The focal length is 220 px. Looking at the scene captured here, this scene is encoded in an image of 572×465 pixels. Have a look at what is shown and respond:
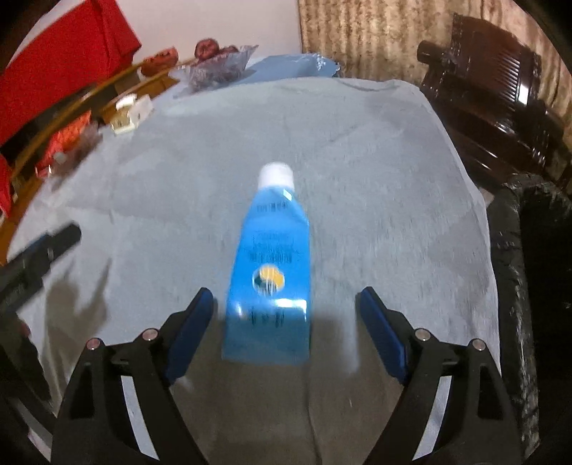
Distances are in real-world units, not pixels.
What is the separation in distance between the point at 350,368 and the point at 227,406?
70mm

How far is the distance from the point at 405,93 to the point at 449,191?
185 millimetres

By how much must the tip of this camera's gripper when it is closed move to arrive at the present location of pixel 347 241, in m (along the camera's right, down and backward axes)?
(0.039, -0.031, -0.013)

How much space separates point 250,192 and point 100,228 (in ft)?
0.640

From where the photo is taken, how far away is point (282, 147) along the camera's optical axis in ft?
0.709

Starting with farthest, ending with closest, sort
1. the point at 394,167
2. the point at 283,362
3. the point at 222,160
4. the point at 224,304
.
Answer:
the point at 222,160 → the point at 394,167 → the point at 224,304 → the point at 283,362

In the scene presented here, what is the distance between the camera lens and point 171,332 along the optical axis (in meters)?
0.071

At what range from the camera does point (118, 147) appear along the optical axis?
0.343 meters

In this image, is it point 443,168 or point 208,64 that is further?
point 208,64

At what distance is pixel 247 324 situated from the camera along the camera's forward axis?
0.109 m

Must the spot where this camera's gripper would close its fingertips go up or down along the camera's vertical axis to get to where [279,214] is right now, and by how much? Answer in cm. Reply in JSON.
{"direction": "up", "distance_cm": 4.9}

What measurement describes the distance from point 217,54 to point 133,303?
2.013 feet

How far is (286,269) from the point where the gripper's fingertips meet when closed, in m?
0.018

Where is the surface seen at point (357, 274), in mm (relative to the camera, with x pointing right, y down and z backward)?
(43, 24, -127)

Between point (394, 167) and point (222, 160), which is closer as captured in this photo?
point (394, 167)

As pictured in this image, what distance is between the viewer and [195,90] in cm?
48.4

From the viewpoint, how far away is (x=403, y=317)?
81 millimetres

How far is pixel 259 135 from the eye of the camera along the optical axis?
23.9 cm

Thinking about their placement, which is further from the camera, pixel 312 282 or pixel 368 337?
pixel 312 282

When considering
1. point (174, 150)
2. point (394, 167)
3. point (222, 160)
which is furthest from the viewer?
point (174, 150)

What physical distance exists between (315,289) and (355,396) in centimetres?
6.6

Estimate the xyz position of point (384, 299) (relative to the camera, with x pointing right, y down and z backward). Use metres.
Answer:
(0.057, 0.038, -0.113)

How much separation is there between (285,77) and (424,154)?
0.434 metres

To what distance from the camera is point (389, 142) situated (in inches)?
7.75

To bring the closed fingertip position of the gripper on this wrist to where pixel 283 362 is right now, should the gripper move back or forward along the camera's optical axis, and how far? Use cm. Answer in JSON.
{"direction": "back", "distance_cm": 2.7}

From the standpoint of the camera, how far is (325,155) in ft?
0.656

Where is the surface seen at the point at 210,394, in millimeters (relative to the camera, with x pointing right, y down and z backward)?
(-43, 90, -94)
